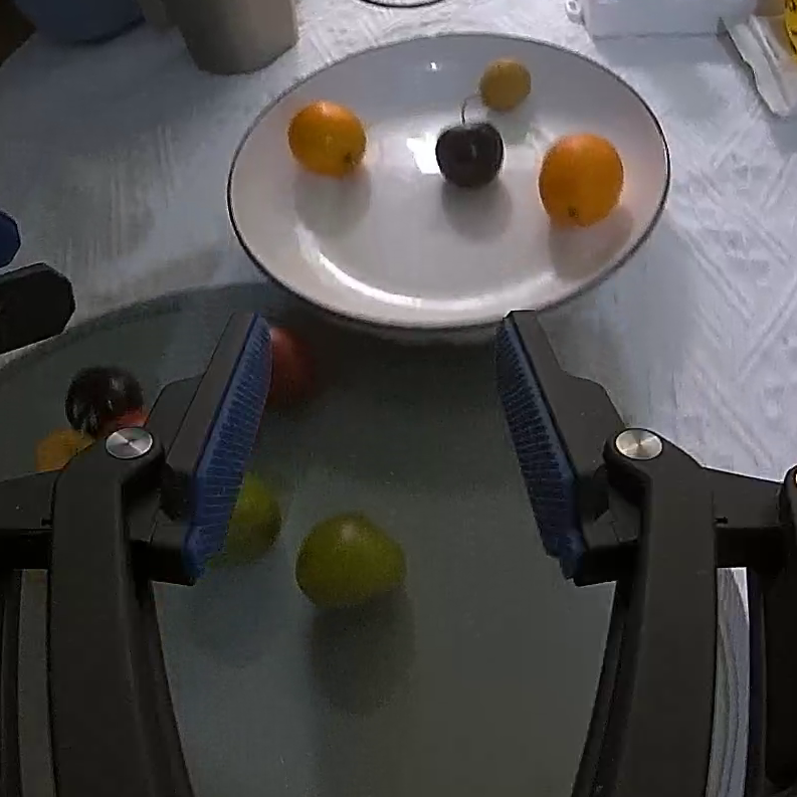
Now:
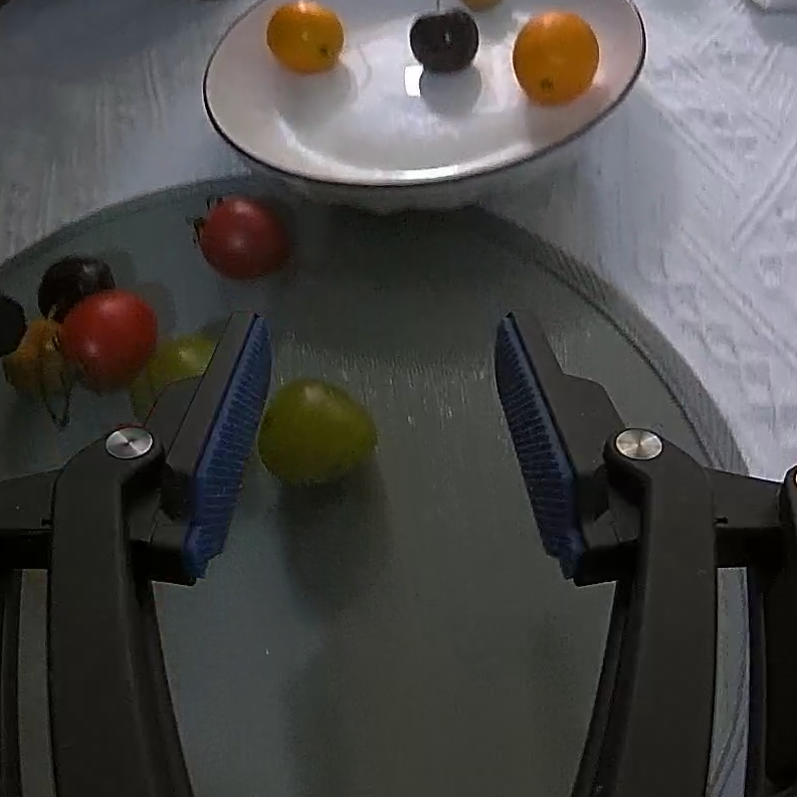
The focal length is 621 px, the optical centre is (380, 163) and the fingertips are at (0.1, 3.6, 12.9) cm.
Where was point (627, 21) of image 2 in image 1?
[650, 140]
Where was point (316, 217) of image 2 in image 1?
[340, 345]
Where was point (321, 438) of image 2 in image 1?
[353, 570]
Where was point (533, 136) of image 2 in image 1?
[558, 267]
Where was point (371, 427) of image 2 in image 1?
[400, 559]
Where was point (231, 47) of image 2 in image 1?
[252, 147]
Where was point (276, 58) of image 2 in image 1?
[298, 162]
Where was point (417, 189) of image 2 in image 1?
[443, 325]
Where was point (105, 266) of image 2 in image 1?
[132, 381]
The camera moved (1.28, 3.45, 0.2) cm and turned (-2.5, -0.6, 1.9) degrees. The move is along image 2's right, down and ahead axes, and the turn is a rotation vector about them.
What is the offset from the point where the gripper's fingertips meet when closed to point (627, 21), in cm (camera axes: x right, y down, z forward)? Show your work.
Same point in image 1: (650, 140)
Lens distortion: too large to triangulate
Depth: about 22.8 cm
Right of the camera: about 9.8 cm
Down from the camera: about -5.6 cm
From the fingertips = (right, down, depth) - fingertips = (9.8, -5.6, 22.8) - (0.1, 3.6, 12.9) = (9.7, -9.2, 9.9) cm
Between the fingers? no
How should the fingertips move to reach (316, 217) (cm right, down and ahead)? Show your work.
Same point in image 1: (340, 345)
Lens distortion: small
With the camera's turn undone = (340, 345) rotated by (2.5, 0.6, -1.9) degrees = (352, 317)
Disparity in y = 317 - 217 = 100 px
Pixels from centre = 317 - 163 = 154 px
Depth = (focal length * move down - pixels from centre * move ahead) / disparity = (621 * 3.45 - 154 * 0.2) / 100 = (2142.45 - 30.8) / 100 = 2111.65 / 100 = 21.1 cm
Right of the camera = (x - centre x) * depth / focal length = (316 - 380) * 21.1 / 621 = -2.2 cm
Down from the camera = (y - centre y) * depth / focal length = (217 - 163) * 21.1 / 621 = 1.8 cm
From the fingertips = (right, down, depth) - fingertips = (-2.2, 1.8, 21.1) - (0.1, 3.6, 12.9) = (-2.3, -1.8, 8.2) cm
Between the fingers? no
